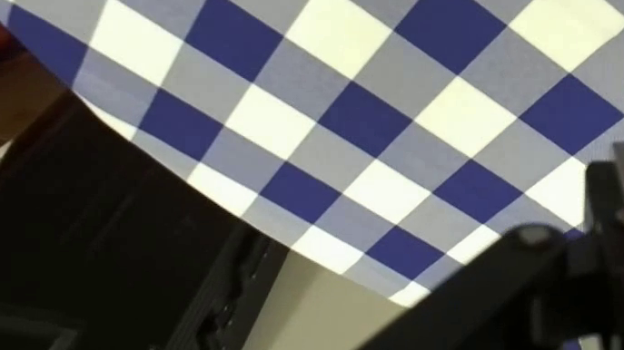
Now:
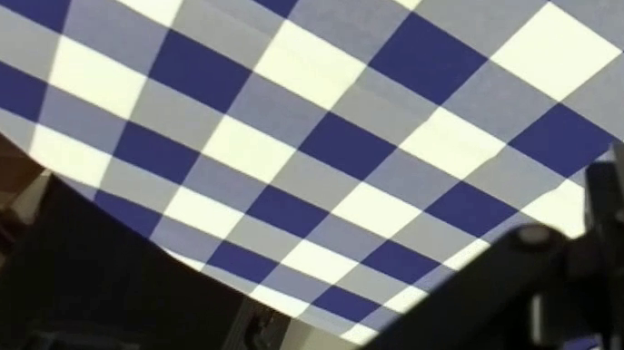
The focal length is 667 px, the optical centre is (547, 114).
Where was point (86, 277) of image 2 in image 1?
[30, 259]
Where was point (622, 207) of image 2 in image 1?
on the gripper
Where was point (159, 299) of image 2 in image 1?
[107, 284]
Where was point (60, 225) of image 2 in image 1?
[9, 204]
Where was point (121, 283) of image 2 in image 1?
[67, 266]
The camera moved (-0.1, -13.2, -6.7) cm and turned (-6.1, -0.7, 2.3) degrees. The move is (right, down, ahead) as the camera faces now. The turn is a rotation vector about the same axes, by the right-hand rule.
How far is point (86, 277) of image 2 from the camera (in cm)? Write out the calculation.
Same point in image 1: (30, 259)
Lens distortion: small
Corrected for the turn = (30, 259) rotated by (6.1, 0.7, -2.3) degrees = (57, 205)
Shift in y = 205 - 277 = -72 px
Pixels from centre = 205 - 114 = 91 px
Depth = (focal length · move down - pixels from centre · move ahead) / shift = (667 · (-13.2) - 91 · (-6.7)) / (-72) = (-8804.4 - (-609.7)) / (-72) = -8194.7 / (-72) = 113.8 cm
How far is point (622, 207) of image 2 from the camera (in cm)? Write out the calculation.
Same point in image 1: it moves with the camera, so can't triangulate
Depth by eye ≈ 13.8 cm
